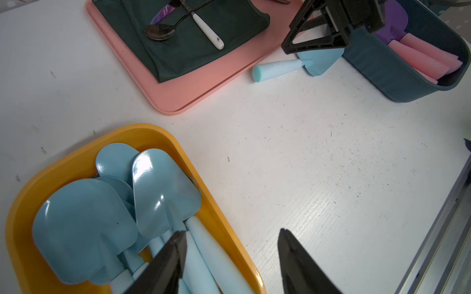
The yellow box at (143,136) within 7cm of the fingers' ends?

no

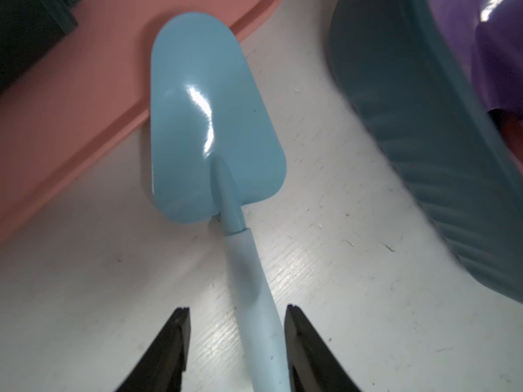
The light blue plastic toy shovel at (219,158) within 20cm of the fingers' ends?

yes

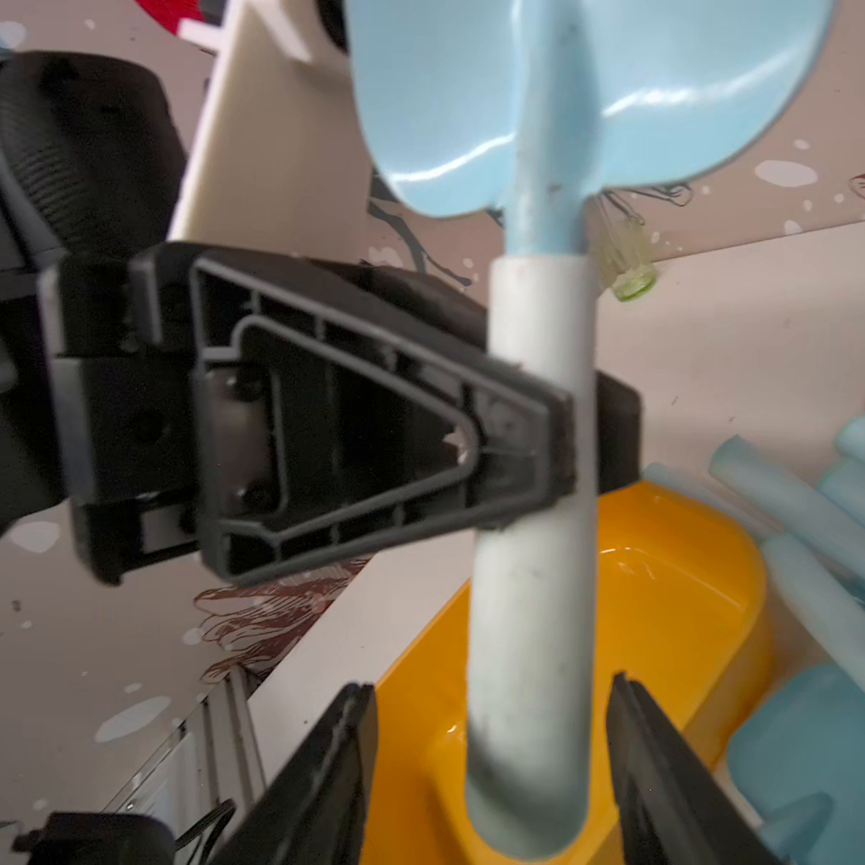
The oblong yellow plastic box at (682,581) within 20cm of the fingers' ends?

no

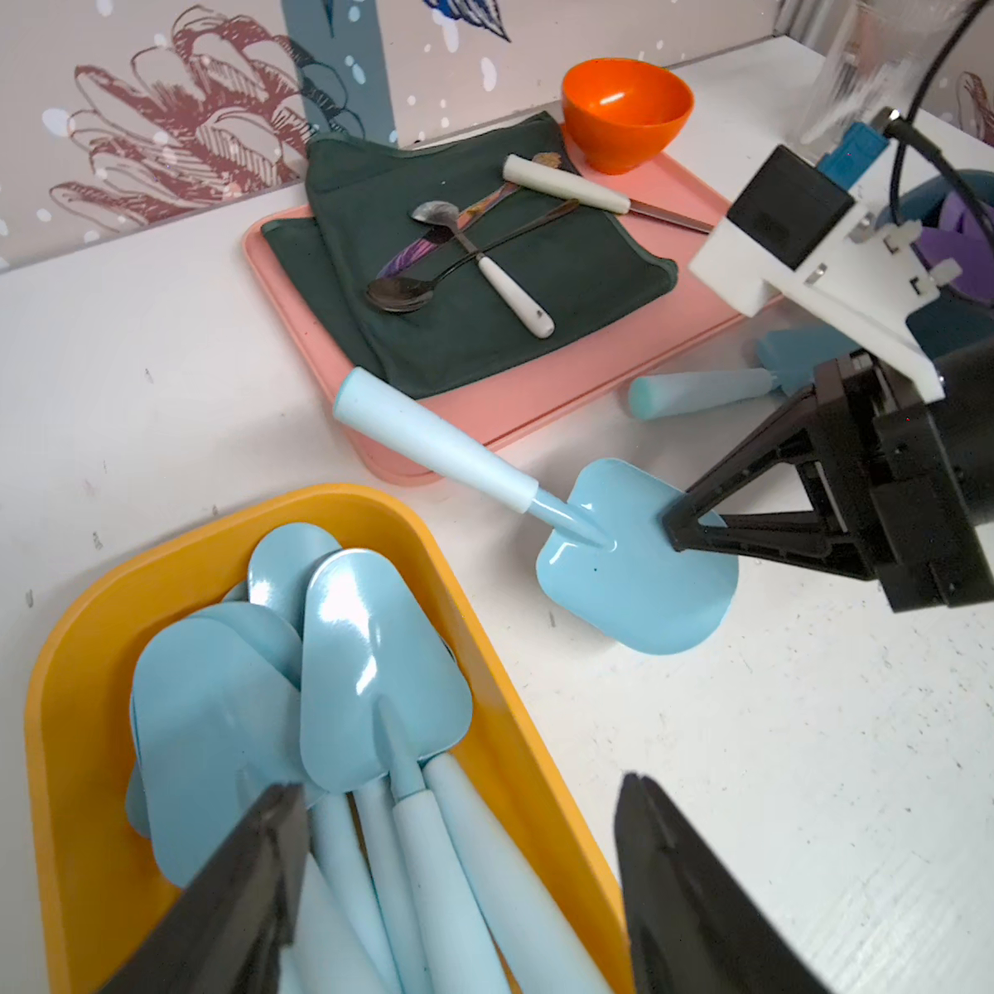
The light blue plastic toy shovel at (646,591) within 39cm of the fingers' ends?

yes

